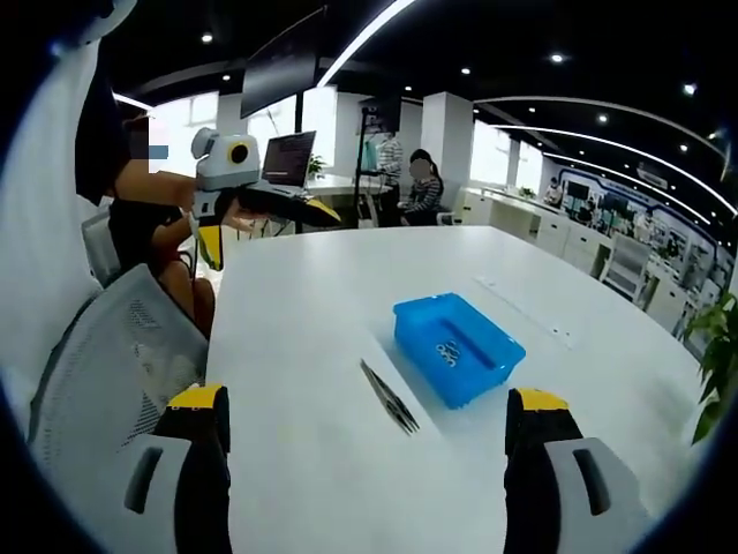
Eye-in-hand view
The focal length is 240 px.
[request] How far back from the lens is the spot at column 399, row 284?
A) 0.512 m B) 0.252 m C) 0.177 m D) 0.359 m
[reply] A
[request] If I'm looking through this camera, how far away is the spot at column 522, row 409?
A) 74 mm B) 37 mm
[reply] A
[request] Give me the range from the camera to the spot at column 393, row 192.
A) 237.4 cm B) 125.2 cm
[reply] A
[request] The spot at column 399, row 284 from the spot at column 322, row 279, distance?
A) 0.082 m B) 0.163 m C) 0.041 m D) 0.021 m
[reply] B
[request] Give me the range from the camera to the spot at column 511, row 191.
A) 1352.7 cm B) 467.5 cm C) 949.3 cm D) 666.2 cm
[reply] B
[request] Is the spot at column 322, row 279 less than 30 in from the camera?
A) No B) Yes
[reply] B
